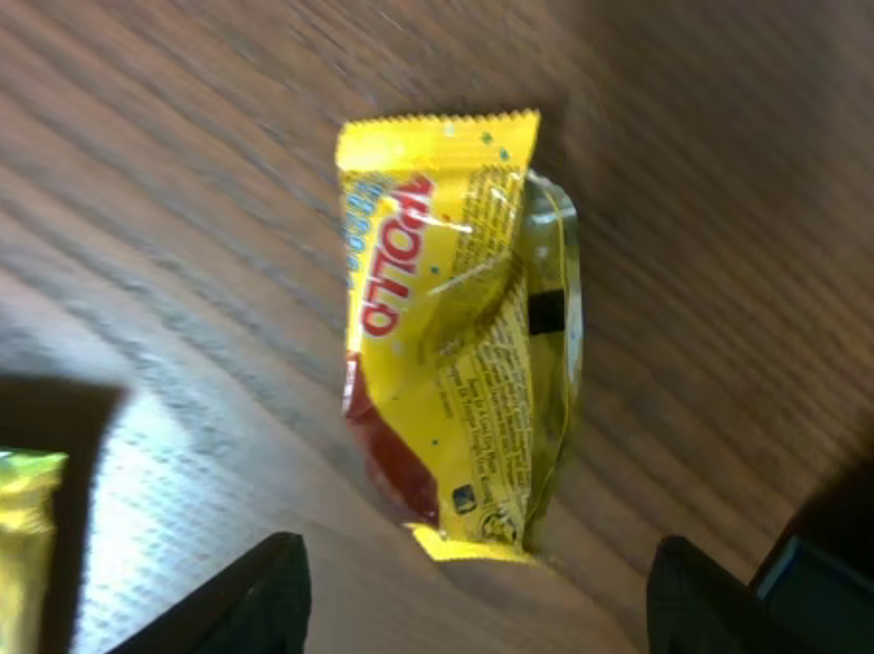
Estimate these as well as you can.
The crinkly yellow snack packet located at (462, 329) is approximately 0.05 meters in width.
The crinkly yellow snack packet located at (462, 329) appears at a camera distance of 0.13 meters.
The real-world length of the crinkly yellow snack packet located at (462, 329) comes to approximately 0.09 meters.
